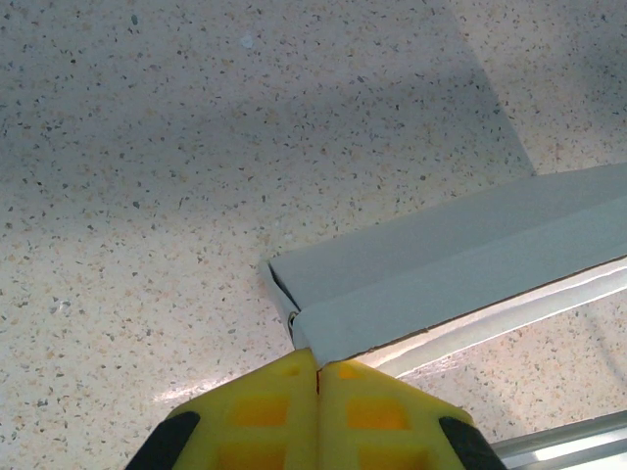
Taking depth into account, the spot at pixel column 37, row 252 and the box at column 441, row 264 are 0.21 meters apart.
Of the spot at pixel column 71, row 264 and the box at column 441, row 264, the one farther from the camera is the spot at pixel column 71, row 264.
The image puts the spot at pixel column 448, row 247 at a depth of 0.14 meters.
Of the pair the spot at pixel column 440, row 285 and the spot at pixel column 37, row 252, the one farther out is the spot at pixel column 37, row 252.
